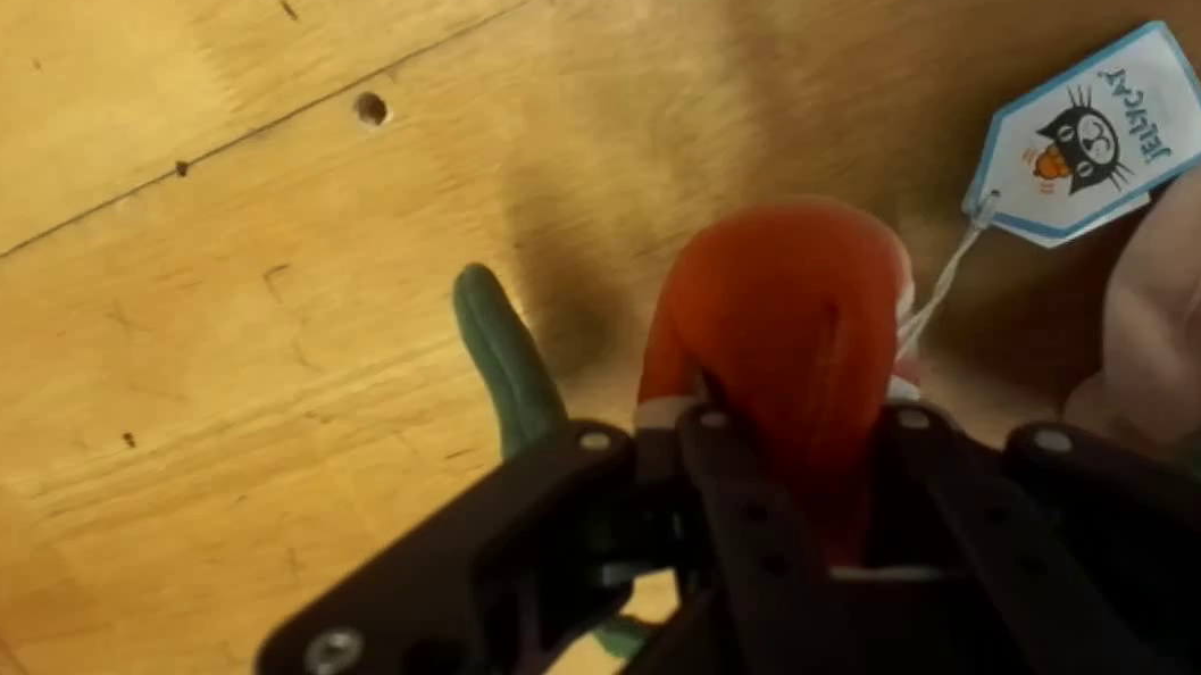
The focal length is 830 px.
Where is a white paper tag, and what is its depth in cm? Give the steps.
Location: (1099, 136)
Endpoints: (1044, 83), (1123, 215)
Apparent size = √((1123 - 1044)² + (215 - 83)²) = 154 px
Physical size ≈ 3.5 cm
Depth = focal length · physical size / apparent size = 830 · 3.5 / 154 = 18.9 cm
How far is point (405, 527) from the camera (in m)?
0.285
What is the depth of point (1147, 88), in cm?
18.0
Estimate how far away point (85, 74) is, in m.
0.250
